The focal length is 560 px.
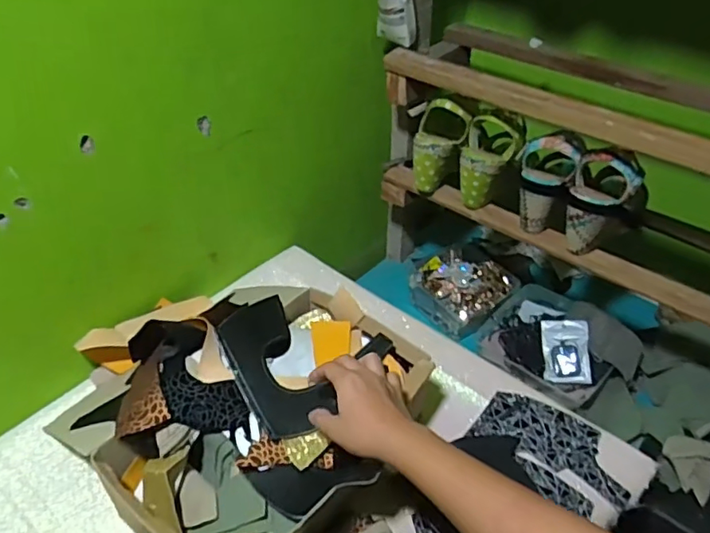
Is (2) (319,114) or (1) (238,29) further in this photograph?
(2) (319,114)

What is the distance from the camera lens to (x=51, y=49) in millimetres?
540

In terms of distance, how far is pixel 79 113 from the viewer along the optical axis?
591 millimetres

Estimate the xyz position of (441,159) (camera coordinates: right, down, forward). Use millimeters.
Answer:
(130, -160, 842)

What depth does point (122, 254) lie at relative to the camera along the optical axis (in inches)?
28.10

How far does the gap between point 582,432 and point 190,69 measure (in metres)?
0.64

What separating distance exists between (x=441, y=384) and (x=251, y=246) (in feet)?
1.20

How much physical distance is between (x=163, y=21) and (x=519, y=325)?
68.2cm

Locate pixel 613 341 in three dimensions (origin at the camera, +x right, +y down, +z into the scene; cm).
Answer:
(42.2, 12.3, 90.4)

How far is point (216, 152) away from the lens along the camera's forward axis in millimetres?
747

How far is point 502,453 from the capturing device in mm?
666

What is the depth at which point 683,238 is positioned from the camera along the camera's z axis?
3.093 feet

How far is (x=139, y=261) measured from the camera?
0.74m

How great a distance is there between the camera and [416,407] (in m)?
0.74

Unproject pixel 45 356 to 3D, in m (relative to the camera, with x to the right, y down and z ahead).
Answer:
(-0.382, 0.110, 0.703)

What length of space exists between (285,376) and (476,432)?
249mm

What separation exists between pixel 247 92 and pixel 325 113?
16.4 cm

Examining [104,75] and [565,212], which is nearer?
[104,75]

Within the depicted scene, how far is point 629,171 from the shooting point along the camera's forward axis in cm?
69.7

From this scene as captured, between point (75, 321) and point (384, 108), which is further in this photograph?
point (384, 108)

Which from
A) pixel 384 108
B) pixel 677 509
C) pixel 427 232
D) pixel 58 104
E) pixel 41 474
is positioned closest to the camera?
pixel 58 104

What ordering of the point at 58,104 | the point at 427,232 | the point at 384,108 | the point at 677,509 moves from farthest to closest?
the point at 427,232
the point at 384,108
the point at 677,509
the point at 58,104

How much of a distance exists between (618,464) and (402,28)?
642 mm
